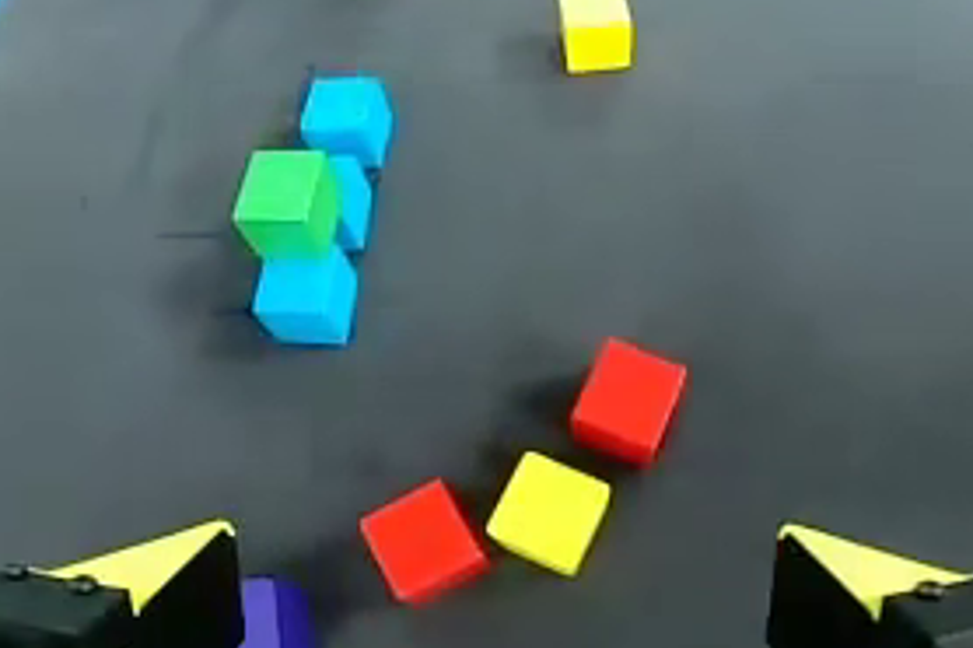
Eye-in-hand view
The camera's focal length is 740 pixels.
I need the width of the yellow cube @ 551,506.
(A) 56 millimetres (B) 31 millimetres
(B)
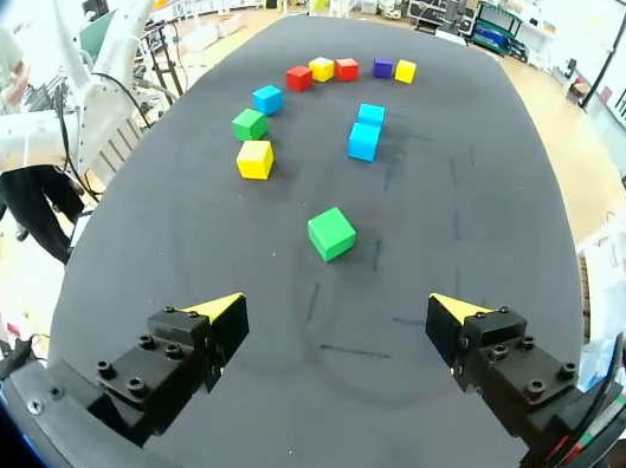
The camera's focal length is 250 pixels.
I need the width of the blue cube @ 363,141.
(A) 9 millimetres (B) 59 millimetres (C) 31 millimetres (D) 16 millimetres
(C)
